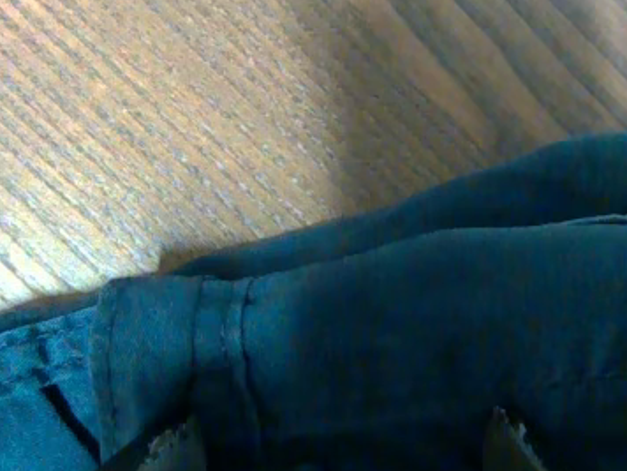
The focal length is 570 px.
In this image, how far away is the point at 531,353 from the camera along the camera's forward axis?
98 mm

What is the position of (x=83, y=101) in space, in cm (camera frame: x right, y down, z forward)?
(-4.3, -2.5, 11.0)

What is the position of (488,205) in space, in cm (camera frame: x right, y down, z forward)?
(3.6, -0.6, 11.5)

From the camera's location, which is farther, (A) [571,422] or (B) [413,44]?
(B) [413,44]

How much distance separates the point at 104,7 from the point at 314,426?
0.289ft

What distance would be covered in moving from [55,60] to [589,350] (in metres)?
0.112

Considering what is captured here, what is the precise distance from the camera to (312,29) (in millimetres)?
118

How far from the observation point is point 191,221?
0.111m

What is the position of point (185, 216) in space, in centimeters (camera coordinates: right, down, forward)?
(-2.4, -0.4, 11.1)

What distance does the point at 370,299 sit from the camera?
98mm

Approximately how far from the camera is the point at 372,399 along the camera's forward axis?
0.319 feet

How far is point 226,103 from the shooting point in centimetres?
11.4

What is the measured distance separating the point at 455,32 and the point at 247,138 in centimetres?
5.1

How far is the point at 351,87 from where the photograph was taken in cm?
11.8

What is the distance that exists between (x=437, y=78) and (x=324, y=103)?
0.025 meters

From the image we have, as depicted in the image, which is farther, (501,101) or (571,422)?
(501,101)

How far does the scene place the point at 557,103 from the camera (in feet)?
0.409

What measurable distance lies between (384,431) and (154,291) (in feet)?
0.150

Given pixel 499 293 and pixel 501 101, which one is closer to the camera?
pixel 499 293

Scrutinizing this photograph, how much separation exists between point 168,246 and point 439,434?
0.060m

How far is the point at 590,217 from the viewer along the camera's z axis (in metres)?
0.106
